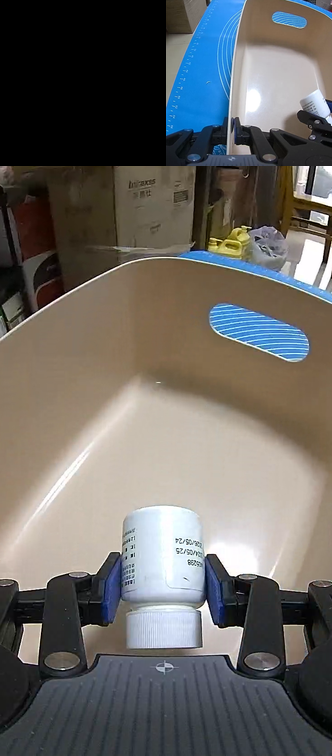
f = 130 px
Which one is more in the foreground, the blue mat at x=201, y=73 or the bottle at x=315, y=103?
The bottle

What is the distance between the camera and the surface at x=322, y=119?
13.1 centimeters

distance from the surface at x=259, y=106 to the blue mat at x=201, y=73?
13.3 centimeters

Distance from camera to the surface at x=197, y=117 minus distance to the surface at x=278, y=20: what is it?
-15.1 centimeters

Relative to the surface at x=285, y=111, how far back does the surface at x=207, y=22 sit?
8.9 centimeters

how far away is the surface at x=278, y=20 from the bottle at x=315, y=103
29.7 centimeters

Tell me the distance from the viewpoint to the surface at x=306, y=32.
26.2 centimeters

